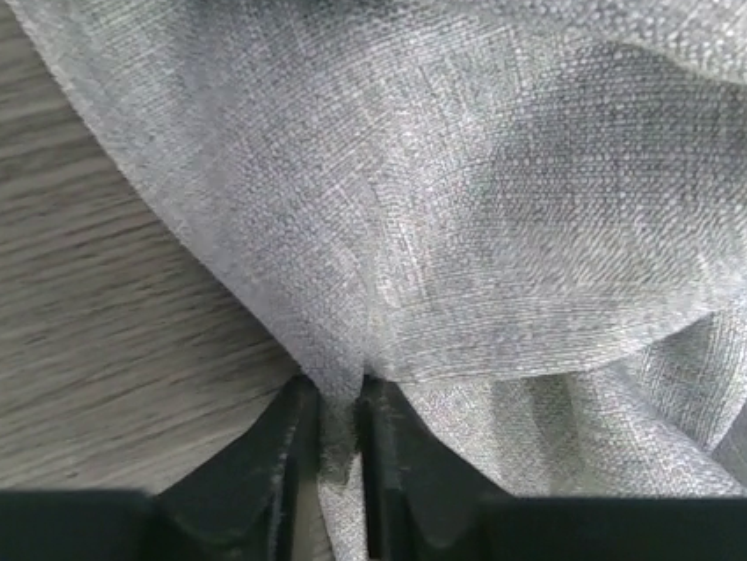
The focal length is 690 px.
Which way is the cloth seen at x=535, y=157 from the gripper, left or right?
right

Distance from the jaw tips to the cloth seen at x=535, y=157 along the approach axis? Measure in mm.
10 millimeters

